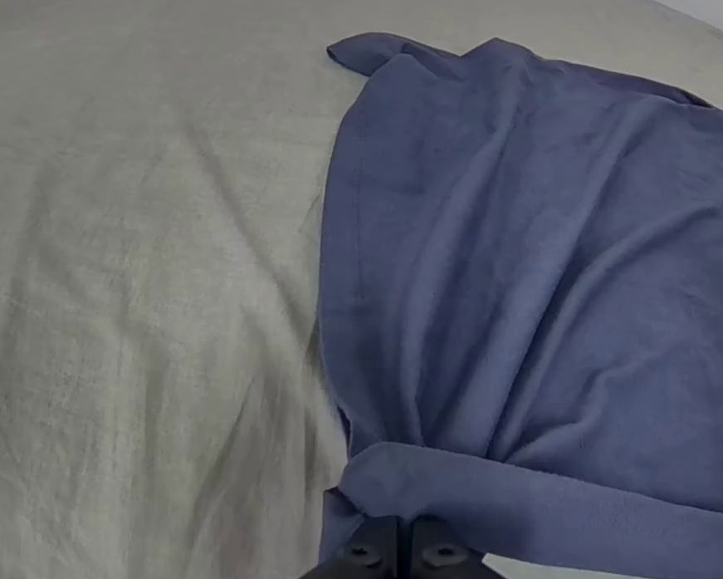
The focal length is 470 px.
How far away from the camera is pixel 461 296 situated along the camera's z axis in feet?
0.744

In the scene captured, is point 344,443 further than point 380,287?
No

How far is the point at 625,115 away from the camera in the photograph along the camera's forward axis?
1.201 ft

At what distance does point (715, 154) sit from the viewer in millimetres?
360

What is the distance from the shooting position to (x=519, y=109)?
0.341m

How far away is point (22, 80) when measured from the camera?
1.131 feet

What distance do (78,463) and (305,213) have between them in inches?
6.75

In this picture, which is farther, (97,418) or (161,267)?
(161,267)

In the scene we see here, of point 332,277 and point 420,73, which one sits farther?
point 420,73

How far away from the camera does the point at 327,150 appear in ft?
0.977

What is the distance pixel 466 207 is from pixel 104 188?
21.8 cm

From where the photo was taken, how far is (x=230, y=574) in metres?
0.152

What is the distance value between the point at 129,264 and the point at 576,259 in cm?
24.4

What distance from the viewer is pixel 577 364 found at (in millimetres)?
209

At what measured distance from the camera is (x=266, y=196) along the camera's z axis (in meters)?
0.268

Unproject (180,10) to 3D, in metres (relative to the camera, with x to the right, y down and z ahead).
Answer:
(-0.202, -0.303, 0.436)

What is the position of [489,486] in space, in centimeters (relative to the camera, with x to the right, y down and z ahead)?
(3.6, 5.7, 12.5)

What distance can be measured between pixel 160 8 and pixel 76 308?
0.403 meters

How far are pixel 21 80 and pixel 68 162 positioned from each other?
0.178 meters

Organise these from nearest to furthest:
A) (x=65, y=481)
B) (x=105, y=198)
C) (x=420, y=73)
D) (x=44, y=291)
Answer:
(x=65, y=481), (x=44, y=291), (x=105, y=198), (x=420, y=73)

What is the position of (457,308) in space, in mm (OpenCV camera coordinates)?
(46, 9, 222)

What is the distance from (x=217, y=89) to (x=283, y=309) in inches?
8.39

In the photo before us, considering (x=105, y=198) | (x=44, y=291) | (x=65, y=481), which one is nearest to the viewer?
(x=65, y=481)
